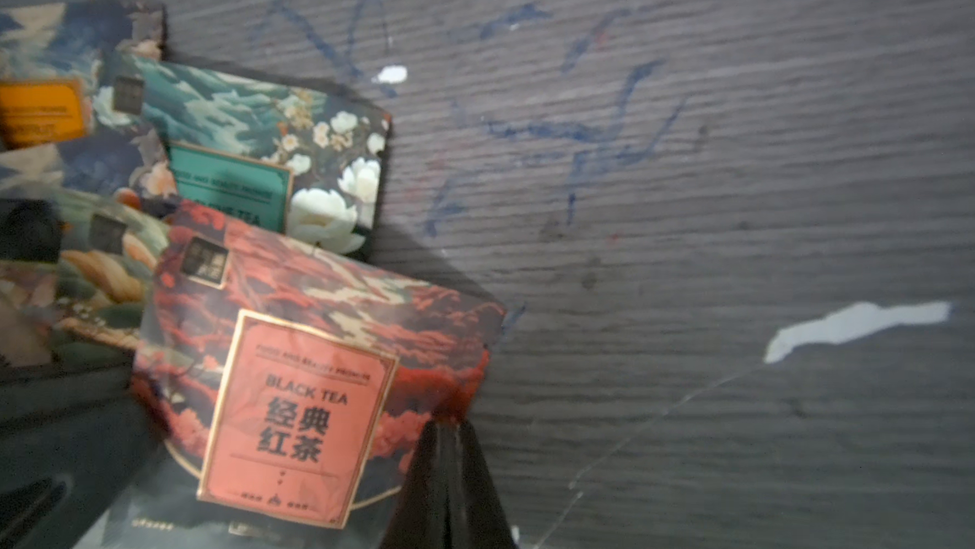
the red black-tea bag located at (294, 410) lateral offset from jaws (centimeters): left: 3.7
